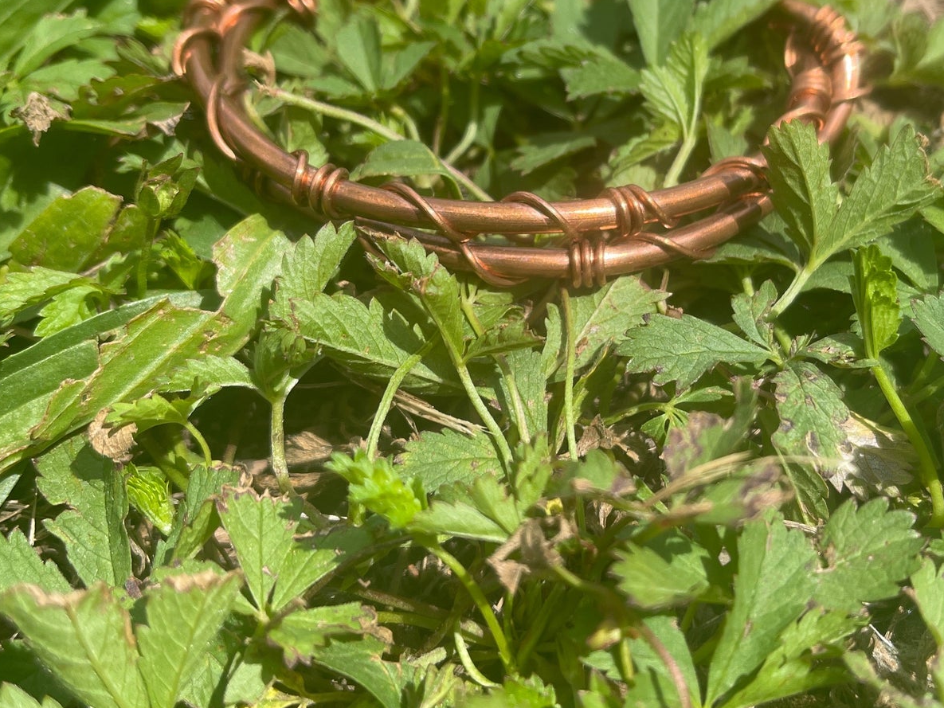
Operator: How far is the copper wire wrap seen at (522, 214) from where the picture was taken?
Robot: 0.165 meters
